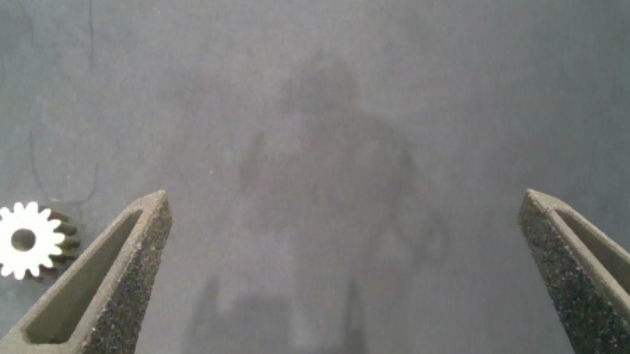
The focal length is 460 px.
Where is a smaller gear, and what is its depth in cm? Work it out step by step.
Pixel: (31, 238)
Edges: (28, 204), (33, 278)
Size in pixels = √((33 − 28)² + (278 − 204)²) = 74 px
Real size ≈ 5.0 cm
Distance from the camera = focal length × real size ÷ size in pixels = 460 × 5.0 ÷ 74 = 31.1 cm
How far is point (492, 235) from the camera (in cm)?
36.4
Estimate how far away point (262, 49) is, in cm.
36.2
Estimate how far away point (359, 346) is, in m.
0.341
